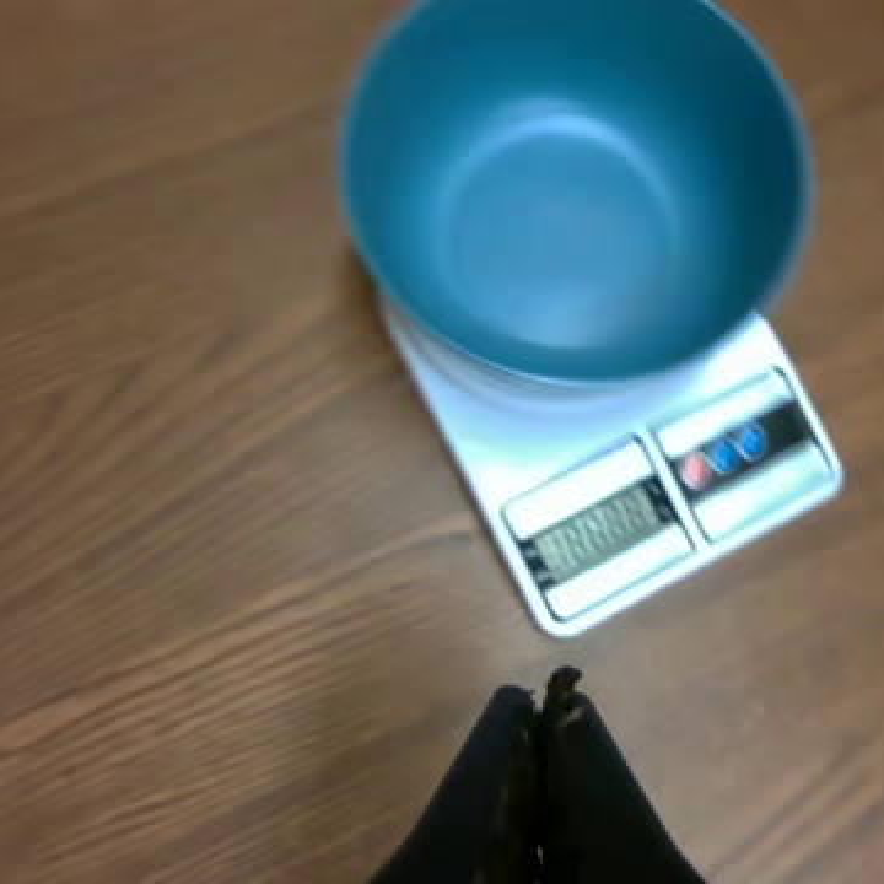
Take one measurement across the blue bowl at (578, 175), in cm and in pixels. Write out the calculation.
Actual size ≈ 16.4 cm
Edge pixels: (342, 191), (811, 191)
Apparent size = 811 − 342 = 469 px
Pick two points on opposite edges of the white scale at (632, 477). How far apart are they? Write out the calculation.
Actual size ≈ 14.9 cm
Edge pixels: (465, 477), (766, 327)
Apparent size = √((766 − 465)² + (477 − 327)²) = 336 px
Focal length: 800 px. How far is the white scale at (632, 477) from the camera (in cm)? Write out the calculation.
Depth = focal length × actual size ÷ apparent size = 800 × 14.9 ÷ 336 = 35.5 cm
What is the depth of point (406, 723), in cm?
32.7
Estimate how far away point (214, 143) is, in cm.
37.4
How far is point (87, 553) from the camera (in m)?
0.329
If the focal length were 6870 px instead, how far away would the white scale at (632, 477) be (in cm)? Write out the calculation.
Depth = focal length × actual size ÷ apparent size = 6870 × 14.9 ÷ 336 = 304.7 cm
